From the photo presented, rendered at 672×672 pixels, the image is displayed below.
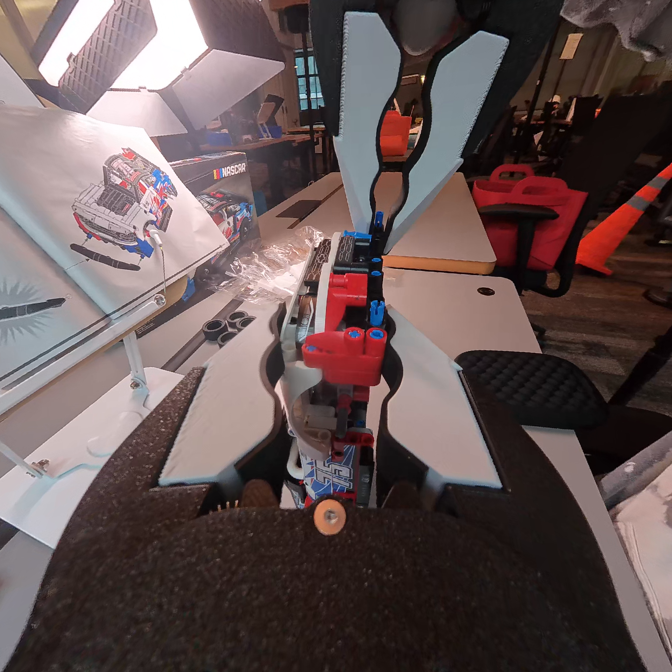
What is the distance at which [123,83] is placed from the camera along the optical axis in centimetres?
46.5

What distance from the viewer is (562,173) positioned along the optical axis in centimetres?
117.2

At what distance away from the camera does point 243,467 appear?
0.211 ft

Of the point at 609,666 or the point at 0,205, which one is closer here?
the point at 609,666

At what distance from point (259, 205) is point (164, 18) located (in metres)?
2.501

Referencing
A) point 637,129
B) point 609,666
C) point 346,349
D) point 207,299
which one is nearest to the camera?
point 609,666

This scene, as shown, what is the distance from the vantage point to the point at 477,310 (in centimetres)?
56.5

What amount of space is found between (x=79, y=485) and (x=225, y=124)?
342.9cm

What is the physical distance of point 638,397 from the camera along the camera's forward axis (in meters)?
1.218

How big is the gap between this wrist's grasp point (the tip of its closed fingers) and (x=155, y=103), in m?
0.636

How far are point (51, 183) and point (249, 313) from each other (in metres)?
0.356

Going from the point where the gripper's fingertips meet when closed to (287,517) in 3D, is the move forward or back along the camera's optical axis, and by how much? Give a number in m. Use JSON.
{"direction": "back", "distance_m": 0.101}

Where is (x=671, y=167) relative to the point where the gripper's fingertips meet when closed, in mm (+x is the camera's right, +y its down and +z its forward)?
(2096, -1036, 1609)

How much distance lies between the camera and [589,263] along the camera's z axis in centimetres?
203.2

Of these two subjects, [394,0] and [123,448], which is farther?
[394,0]

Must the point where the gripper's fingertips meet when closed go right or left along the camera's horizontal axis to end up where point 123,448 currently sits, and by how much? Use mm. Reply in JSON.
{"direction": "left", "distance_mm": 51}

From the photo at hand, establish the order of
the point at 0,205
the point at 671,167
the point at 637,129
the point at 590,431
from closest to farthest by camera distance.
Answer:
1. the point at 0,205
2. the point at 590,431
3. the point at 637,129
4. the point at 671,167

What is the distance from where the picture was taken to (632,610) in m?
0.227

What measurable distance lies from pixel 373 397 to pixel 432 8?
36.7cm

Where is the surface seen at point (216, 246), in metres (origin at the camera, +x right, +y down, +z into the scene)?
(-0.194, -0.145, 0.458)

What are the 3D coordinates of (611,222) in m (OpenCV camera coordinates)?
(1.919, -0.791, 1.963)

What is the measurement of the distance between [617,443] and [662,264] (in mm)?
2838

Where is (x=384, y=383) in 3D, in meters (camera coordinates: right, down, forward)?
(0.074, 0.072, 0.428)

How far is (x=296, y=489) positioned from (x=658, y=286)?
9.342 ft

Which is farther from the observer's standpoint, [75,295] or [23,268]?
[75,295]

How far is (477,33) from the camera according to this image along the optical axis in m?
0.108

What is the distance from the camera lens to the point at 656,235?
8.379 ft
